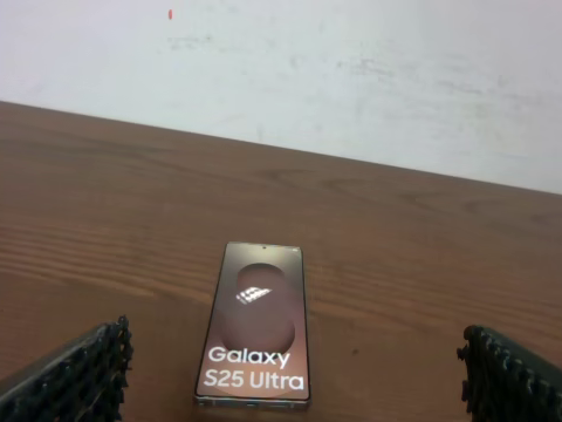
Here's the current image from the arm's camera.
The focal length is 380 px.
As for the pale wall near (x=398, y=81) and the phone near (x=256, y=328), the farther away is the pale wall.
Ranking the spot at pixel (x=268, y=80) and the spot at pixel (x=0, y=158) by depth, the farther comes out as the spot at pixel (x=268, y=80).
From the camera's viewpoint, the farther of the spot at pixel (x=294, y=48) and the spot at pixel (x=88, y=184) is the spot at pixel (x=294, y=48).
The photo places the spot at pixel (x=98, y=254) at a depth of 0.351 m.
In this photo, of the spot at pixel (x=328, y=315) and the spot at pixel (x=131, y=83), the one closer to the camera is the spot at pixel (x=328, y=315).
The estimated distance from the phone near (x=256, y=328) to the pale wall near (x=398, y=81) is 0.426 m.
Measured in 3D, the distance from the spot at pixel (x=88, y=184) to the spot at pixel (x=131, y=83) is 0.204 m.
